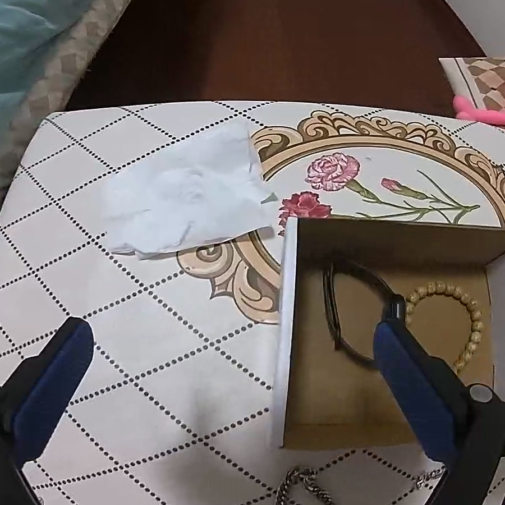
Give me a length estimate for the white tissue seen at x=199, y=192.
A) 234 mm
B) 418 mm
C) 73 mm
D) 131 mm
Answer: D) 131 mm
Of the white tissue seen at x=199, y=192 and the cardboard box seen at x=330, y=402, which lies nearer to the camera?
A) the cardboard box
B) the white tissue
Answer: A) the cardboard box
